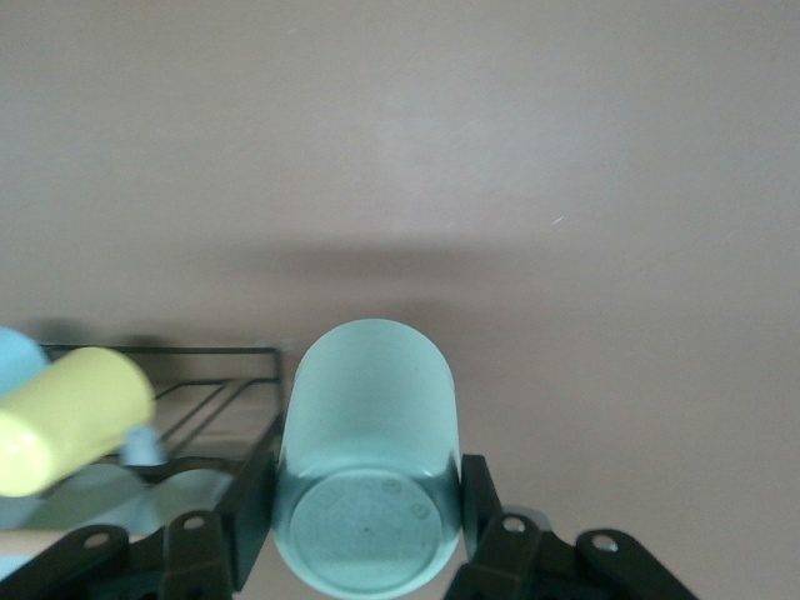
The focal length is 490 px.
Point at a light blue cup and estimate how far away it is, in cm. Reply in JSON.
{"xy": [365, 515], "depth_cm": 13.6}
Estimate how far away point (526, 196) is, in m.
0.39
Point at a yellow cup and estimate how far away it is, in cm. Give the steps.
Location: (70, 415)
Edges: (37, 376), (88, 462)
Size in pixels = sqrt((88 - 37)^2 + (462 - 376)^2) = 100 px
Physical size ≈ 6.3 cm
Distance = focal length * physical size / size in pixels = 490 * 6.3 / 100 = 30.9 cm
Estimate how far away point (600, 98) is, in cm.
37.1
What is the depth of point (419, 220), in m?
0.40
